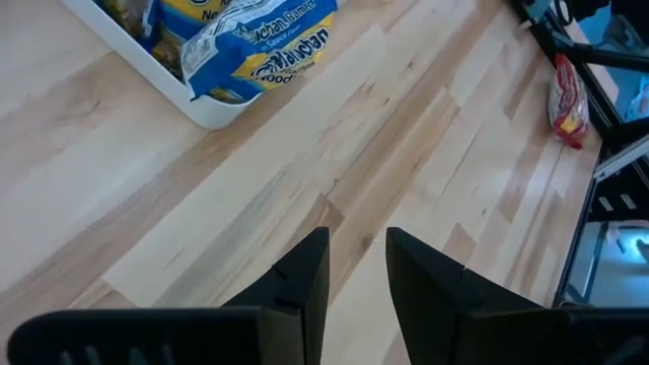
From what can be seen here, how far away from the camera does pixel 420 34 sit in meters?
0.48

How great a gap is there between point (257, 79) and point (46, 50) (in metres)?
0.18

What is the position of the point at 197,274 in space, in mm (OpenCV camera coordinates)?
(-112, 76, 282)

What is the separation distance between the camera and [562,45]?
62.5 centimetres

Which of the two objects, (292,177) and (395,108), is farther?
(395,108)

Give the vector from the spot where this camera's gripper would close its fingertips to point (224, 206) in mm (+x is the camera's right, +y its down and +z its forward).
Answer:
(-105, 0, 193)

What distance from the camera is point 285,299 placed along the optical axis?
0.06m

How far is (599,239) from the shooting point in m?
2.11

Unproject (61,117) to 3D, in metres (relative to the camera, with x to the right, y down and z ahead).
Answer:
(-0.209, -0.054, 0.255)

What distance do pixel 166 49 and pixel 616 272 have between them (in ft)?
9.25

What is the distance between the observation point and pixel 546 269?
1.699 ft

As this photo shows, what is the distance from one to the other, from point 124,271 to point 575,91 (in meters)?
0.70

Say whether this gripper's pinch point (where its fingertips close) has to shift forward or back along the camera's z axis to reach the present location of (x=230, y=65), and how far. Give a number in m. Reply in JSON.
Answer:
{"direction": "forward", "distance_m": 0.090}

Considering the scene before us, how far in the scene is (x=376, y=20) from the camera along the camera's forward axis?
0.44m

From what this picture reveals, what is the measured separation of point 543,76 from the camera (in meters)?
0.63

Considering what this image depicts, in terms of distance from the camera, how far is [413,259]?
0.08 metres

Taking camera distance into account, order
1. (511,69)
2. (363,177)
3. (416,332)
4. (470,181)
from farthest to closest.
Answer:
(511,69), (470,181), (363,177), (416,332)

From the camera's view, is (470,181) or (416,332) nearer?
(416,332)

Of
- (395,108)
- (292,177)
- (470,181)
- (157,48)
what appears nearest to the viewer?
(157,48)

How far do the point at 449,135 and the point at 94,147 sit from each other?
1.369 ft

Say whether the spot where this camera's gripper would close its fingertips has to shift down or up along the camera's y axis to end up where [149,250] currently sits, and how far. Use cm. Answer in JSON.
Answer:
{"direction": "down", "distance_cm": 3.5}

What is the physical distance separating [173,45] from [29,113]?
0.392ft

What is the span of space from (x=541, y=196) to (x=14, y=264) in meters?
0.66

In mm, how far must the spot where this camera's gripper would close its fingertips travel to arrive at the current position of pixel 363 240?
264

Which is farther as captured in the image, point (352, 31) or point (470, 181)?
point (470, 181)

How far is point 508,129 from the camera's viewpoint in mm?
539

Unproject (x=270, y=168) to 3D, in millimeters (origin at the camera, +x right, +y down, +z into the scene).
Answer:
(-57, -17, 330)
